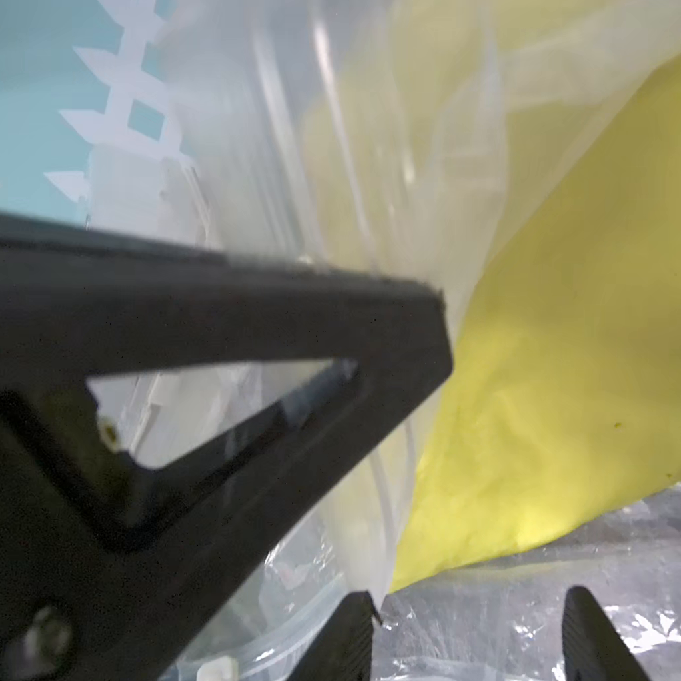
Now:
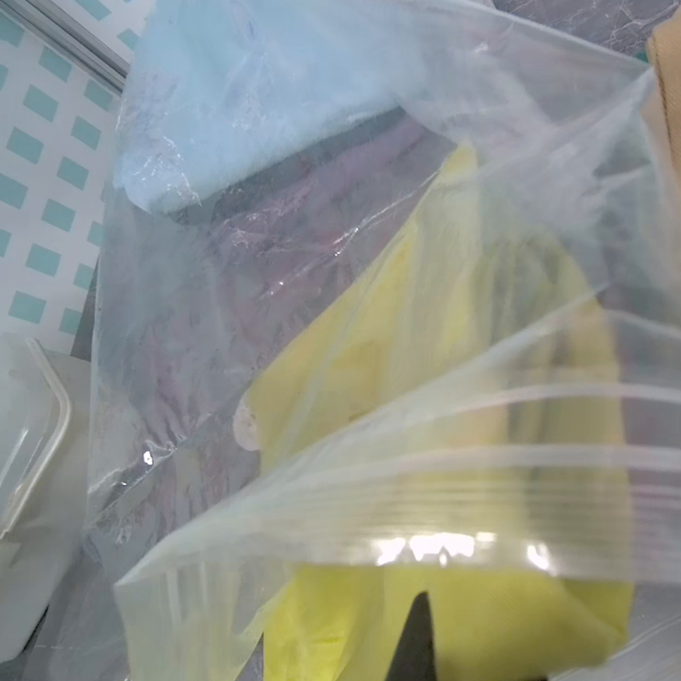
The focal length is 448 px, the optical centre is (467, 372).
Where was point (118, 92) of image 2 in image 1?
out of view
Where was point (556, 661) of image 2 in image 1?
moved
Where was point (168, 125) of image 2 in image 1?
out of view
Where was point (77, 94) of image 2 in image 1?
out of view
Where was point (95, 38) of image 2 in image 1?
out of view
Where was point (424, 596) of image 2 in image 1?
moved
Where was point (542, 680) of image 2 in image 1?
on the gripper
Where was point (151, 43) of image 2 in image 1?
out of view
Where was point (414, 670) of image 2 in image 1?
on the gripper
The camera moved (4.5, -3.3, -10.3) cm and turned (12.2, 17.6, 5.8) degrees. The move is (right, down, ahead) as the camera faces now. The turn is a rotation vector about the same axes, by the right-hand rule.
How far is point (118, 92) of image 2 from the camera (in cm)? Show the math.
Match in image 1: out of view, so can't triangulate
Estimated depth ≈ 64.9 cm
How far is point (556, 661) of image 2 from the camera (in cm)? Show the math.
Match in image 1: it moved, so can't triangulate
Estimated depth ≈ 7.0 cm
